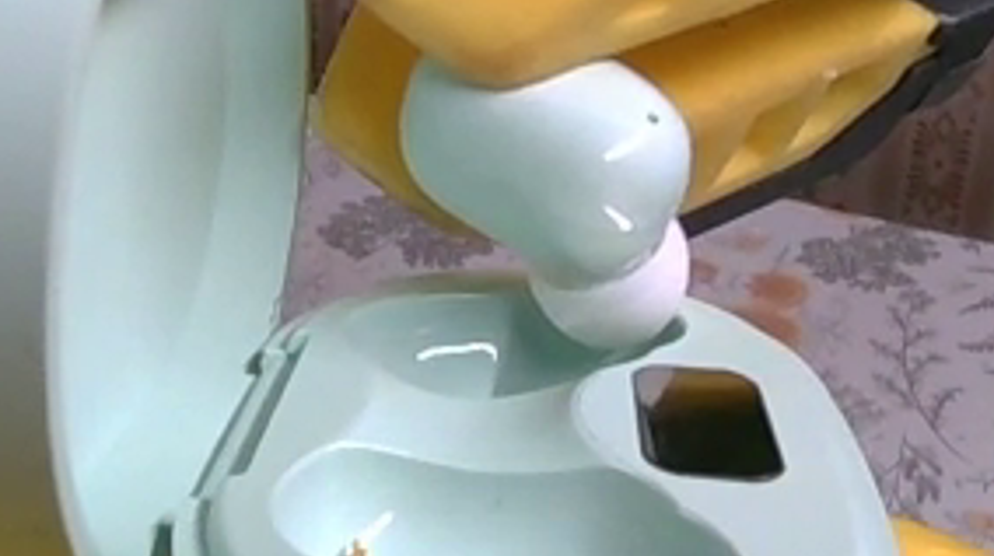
how far is the charging case located at 390,519 from the earbud located at 568,169 in real life
(Unit: m)
0.025
The earbud: how wide? (Unit: m)
0.017
Where along the depth axis is the earbud, counting from the camera? (Unit: m)
0.092
